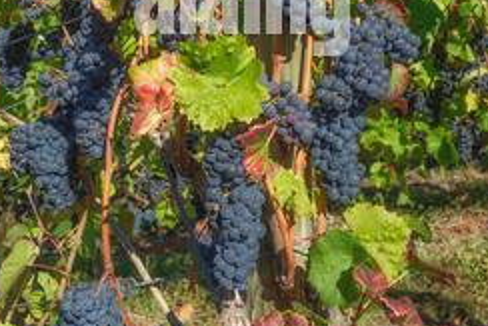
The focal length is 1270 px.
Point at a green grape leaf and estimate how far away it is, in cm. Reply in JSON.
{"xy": [219, 83], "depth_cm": 119.9}
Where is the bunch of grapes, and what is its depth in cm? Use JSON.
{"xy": [355, 99], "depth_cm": 128.7}
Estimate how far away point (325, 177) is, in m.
1.278
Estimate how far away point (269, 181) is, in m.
1.261
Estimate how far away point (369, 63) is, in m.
1.267
